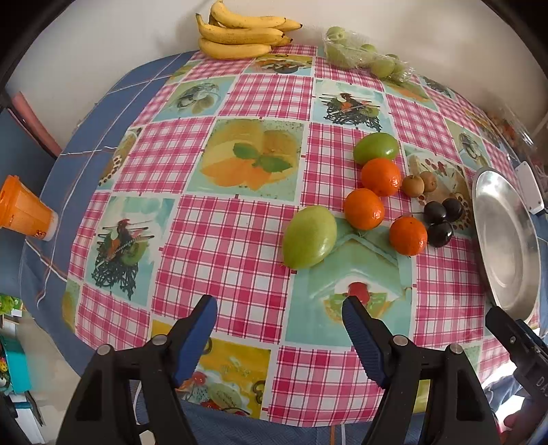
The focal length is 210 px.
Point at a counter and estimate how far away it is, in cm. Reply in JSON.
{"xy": [240, 233], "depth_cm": 18.9}
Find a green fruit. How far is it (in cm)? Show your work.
Location: (309, 237)
Edges: (309, 205), (309, 267)
Apparent size = 267 − 205 = 62 px
Actual size ≈ 4.7 cm
Depth = focal length × actual size ÷ apparent size = 210 × 4.7 ÷ 62 = 15.9 cm
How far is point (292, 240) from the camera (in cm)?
15.4
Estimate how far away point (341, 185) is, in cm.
20.3
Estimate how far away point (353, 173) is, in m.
0.208
